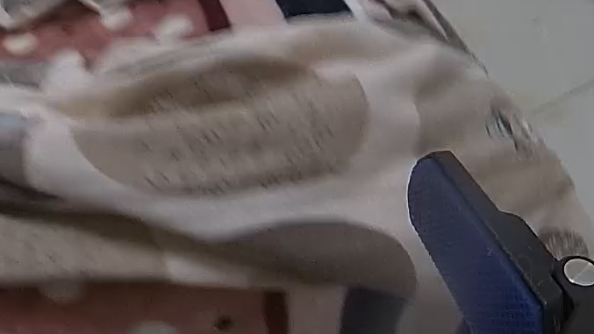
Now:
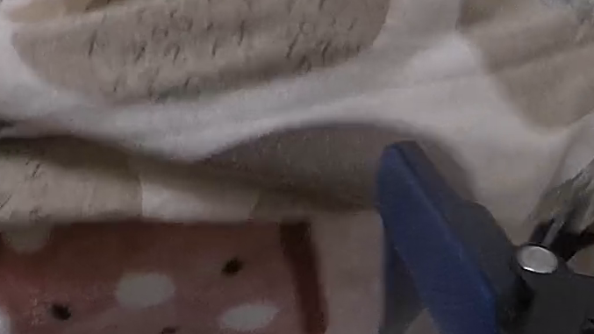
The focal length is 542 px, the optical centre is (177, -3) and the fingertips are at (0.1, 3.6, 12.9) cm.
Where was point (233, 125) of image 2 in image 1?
[244, 217]
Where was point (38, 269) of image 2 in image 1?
[68, 316]
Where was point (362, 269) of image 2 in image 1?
out of view
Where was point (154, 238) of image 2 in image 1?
[166, 297]
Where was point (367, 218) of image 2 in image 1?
[332, 292]
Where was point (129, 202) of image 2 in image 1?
[157, 268]
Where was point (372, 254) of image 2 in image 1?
[331, 322]
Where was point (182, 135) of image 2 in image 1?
[207, 222]
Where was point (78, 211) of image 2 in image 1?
[116, 273]
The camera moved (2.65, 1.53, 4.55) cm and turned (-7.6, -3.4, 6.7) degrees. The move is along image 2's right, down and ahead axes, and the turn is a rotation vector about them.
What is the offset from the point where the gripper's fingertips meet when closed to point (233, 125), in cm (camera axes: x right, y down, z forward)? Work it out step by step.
Same point in image 1: (244, 217)
Lens distortion: too large to triangulate
Depth by eye ~ 13.6 cm
Right of the camera = (x - centre x) * depth / focal length = (233 - 177) * 13.6 / 542 = 1.4 cm
Down from the camera = (y - centre y) * depth / focal length = (125 - (-3)) * 13.6 / 542 = 3.2 cm
Offset = (right, down, depth) - fingertips = (1.4, 3.2, 13.6) - (0.1, 3.6, 12.9) = (1.3, -0.4, 0.7) cm
If I closed now, would that point be between the fingertips? maybe
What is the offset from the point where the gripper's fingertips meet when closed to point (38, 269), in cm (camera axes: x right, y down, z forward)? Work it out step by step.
Same point in image 1: (68, 316)
Lens distortion: significant, but it mostly cancels in the depth
Without the rotation = (68, 316) rotated by (7.6, 3.4, -6.7) degrees = (138, 232)
Shift in x = 138 - 38 = 100 px
Pixels from centre = 138 - 177 = -39 px
Depth = (focal length * move right - pixels from centre * move ahead) / shift = (542 * 2.65 - (-39) * 4.55) / 100 = (1436.3 - (-177.45)) / 100 = 1613.75 / 100 = 16.1 cm
Right of the camera ~ -4.7 cm
Down from the camera ~ 9.1 cm
Offset = (right, down, depth) - fingertips = (-4.7, 9.1, 16.1) - (0.1, 3.6, 12.9) = (-4.8, 5.5, 3.2) cm
If I closed now, would that point be between the fingertips? no
